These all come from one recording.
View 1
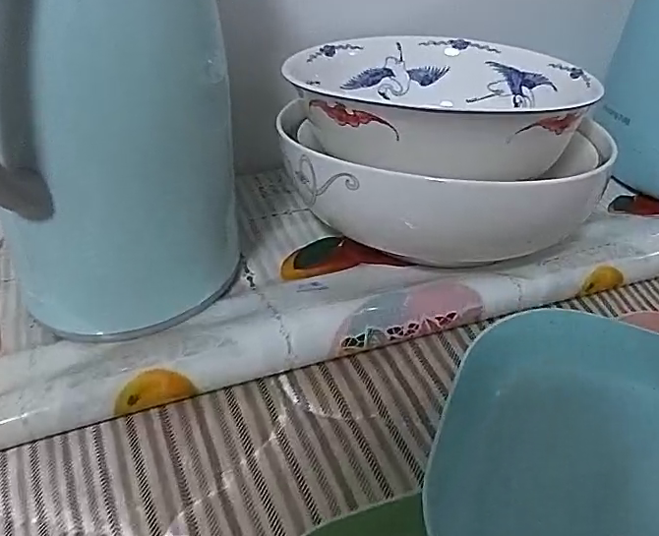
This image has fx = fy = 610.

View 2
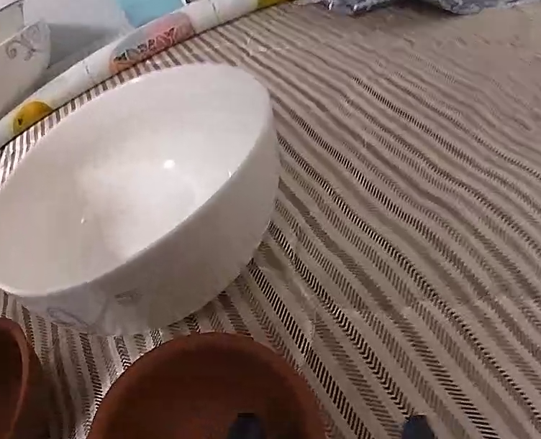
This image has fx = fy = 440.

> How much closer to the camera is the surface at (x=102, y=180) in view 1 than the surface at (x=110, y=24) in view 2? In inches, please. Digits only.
10.4
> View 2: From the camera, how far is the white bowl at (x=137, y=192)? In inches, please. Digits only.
7.8
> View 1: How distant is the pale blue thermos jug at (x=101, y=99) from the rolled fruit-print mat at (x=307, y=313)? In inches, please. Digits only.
5.3
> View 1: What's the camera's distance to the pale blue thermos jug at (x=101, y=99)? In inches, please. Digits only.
9.0
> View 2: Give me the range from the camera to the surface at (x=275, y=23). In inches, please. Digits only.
14.5
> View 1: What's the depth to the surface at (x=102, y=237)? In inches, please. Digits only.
10.2
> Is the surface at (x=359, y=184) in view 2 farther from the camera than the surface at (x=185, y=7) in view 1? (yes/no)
No
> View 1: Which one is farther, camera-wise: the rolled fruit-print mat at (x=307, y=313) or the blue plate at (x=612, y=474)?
rolled fruit-print mat
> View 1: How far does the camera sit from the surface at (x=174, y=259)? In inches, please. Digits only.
11.2
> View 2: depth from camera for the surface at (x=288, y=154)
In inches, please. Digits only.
8.9
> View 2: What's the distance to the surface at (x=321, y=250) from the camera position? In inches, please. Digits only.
6.9
